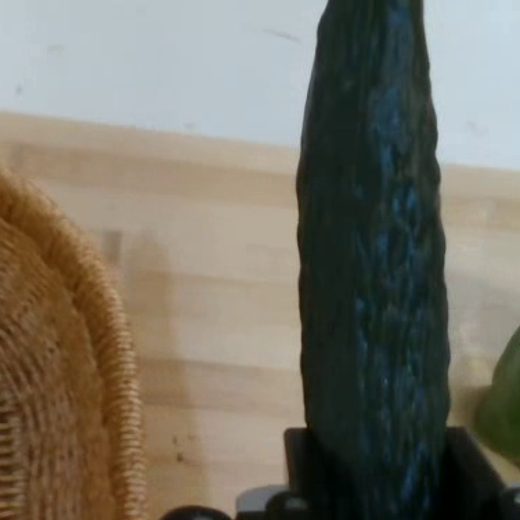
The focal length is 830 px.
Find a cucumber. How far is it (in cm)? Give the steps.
Position in the image: (369, 227)
Endpoints: (300, 306), (446, 299)
Span in the image = √((446 - 300)² + (306 - 299)²) = 146 px
True span ≈ 2.9 cm
Depth = focal length · true span / span in the image = 830 · 2.9 / 146 = 16.5 cm
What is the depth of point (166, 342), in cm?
39.0
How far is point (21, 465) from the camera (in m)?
0.347
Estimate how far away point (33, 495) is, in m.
0.340
